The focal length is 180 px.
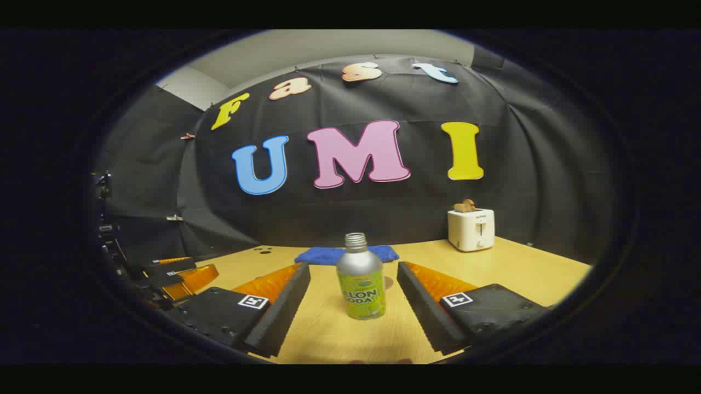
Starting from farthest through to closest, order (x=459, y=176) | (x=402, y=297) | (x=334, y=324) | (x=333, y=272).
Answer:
(x=459, y=176), (x=333, y=272), (x=402, y=297), (x=334, y=324)

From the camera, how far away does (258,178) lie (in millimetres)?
685

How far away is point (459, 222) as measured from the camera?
504mm

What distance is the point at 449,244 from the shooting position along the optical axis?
594 millimetres

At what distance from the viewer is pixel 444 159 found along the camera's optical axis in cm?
61.4

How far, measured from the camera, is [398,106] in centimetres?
62.2

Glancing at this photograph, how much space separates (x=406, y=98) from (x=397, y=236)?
2.264ft

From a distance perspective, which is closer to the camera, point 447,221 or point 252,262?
point 252,262

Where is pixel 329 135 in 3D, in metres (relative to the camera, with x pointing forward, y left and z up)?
(0.660, 0.089, 0.306)

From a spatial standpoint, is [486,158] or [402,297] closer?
[402,297]

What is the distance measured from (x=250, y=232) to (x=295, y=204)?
28.8 centimetres

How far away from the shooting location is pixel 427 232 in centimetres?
68.3

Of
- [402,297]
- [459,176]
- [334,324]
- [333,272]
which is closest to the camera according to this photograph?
[334,324]

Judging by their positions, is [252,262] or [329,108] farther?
[329,108]

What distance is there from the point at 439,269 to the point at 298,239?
0.600 meters

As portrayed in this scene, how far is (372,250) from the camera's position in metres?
0.637

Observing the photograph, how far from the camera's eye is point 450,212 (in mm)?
603

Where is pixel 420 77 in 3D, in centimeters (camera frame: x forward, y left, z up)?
(58.2, -33.0, 67.9)

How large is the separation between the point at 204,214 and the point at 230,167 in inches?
11.34

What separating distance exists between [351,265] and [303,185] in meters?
0.558

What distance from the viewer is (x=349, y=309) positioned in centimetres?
23.2

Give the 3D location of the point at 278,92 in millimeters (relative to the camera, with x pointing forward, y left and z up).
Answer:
(651, 368, 619)

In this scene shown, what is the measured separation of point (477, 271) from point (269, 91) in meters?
1.164
